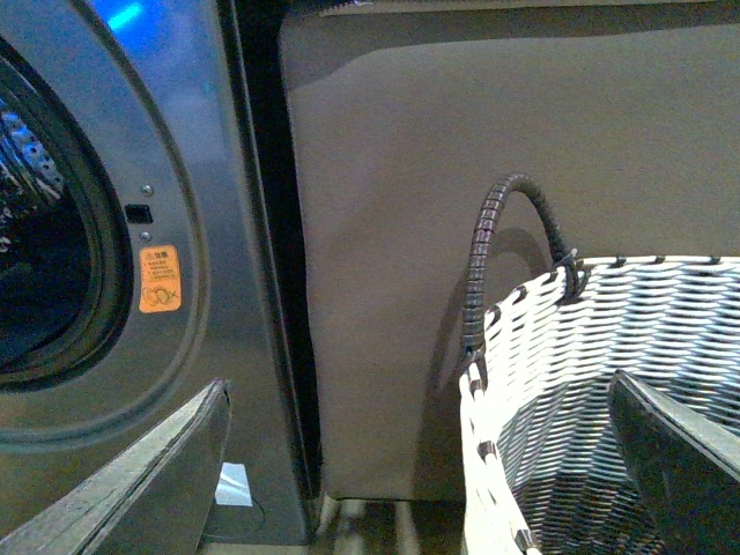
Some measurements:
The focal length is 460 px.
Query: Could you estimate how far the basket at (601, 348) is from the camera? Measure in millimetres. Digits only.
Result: 392
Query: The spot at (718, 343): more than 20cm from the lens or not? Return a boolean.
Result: True
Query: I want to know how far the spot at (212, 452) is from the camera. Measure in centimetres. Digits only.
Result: 9.1
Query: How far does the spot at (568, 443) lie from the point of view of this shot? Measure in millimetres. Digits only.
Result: 459
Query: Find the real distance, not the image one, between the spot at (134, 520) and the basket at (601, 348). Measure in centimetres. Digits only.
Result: 40.0
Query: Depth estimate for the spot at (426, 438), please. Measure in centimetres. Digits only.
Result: 47.0
